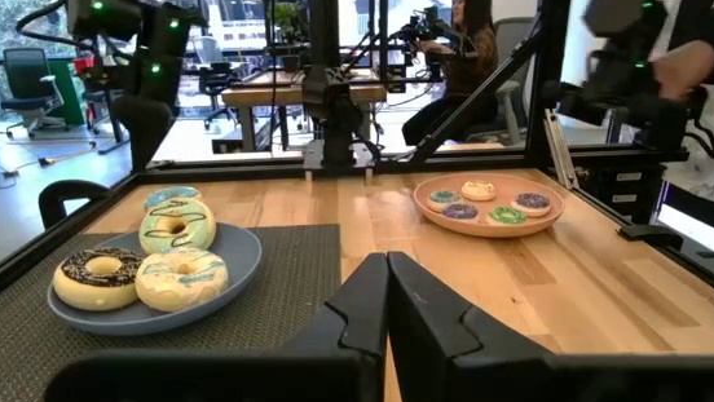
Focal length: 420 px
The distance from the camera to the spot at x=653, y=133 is 78 cm.
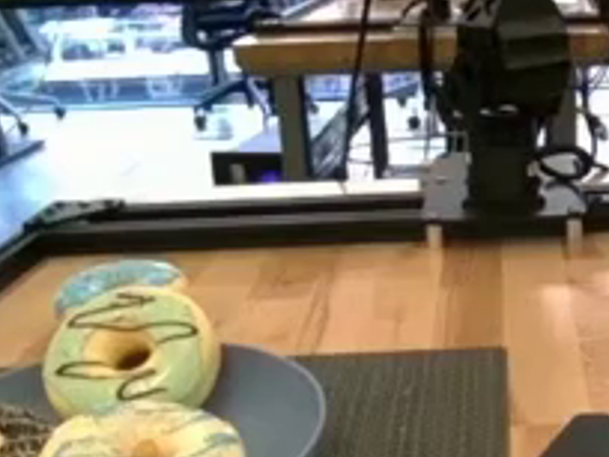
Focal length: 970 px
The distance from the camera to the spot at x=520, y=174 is 73 cm.
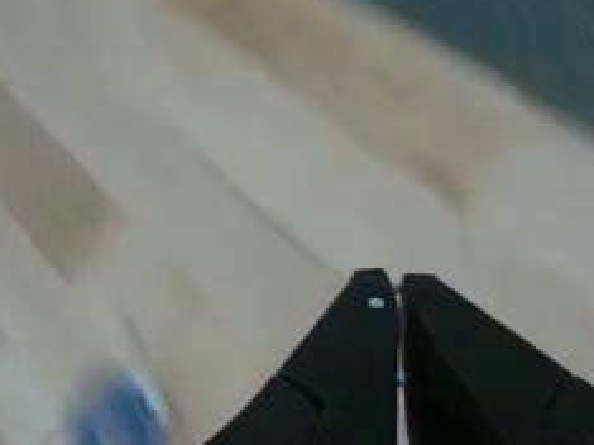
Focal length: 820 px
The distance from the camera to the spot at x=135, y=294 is 36 cm.
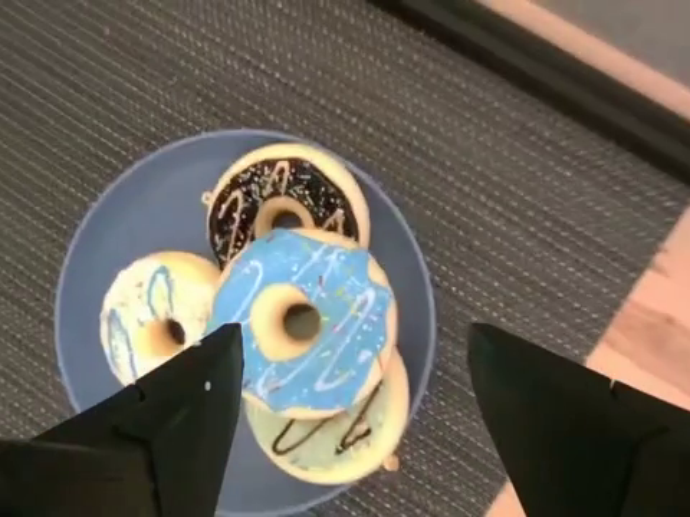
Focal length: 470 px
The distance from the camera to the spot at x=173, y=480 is 6 cm.
